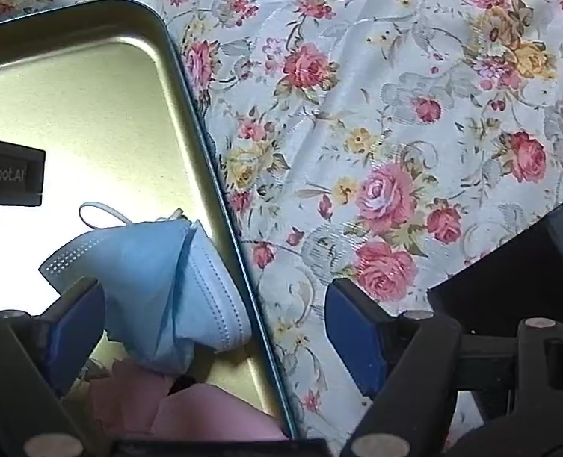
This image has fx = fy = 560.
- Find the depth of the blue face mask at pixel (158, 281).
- The camera is 0.236 meters from the blue face mask at pixel (158, 281).
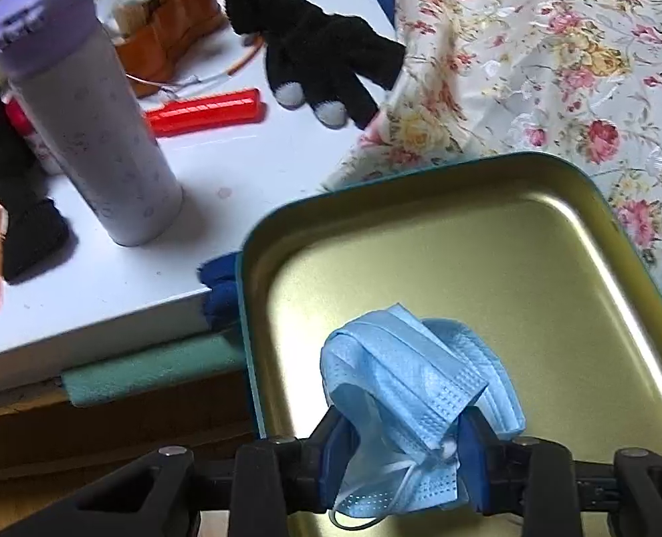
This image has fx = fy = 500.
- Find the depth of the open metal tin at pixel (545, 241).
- The camera is 0.260 meters from the open metal tin at pixel (545, 241).
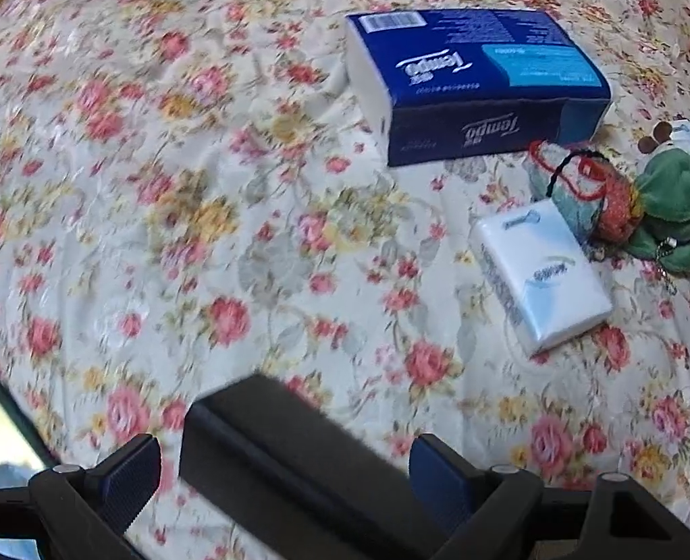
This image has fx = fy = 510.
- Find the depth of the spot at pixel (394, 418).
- The camera is 0.229 meters from the spot at pixel (394, 418).
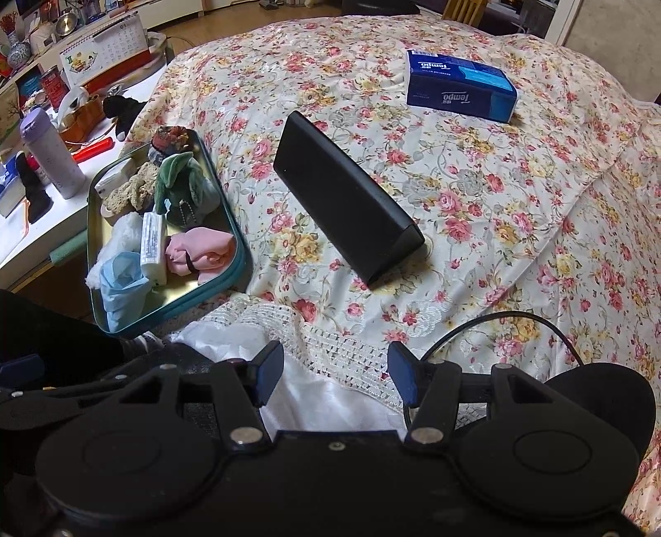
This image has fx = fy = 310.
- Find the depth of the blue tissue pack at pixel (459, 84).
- The camera is 0.322 meters from the blue tissue pack at pixel (459, 84).
